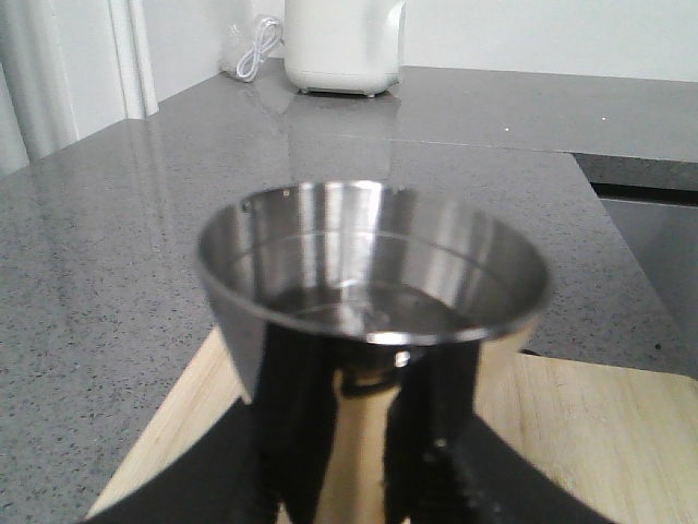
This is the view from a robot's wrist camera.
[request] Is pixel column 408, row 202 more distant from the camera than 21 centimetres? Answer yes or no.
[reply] no
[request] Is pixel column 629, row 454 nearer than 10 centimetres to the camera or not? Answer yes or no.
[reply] no
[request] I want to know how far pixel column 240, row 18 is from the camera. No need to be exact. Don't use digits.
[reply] one hundred fourteen centimetres
